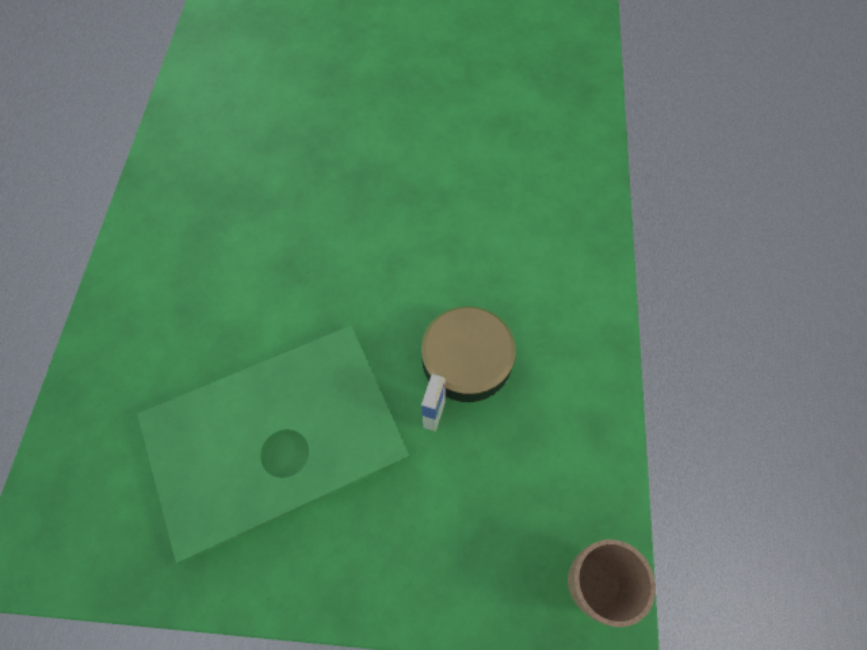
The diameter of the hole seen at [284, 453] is 42 mm.
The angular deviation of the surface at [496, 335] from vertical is 90°.
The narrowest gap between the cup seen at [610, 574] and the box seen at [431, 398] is 151 mm.
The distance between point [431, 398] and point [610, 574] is 203 mm.
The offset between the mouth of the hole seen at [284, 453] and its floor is 11 mm.
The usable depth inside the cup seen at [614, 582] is 58 mm.
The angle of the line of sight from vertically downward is 24°.
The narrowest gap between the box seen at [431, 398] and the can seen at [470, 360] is 5 mm.
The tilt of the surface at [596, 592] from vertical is 90°.
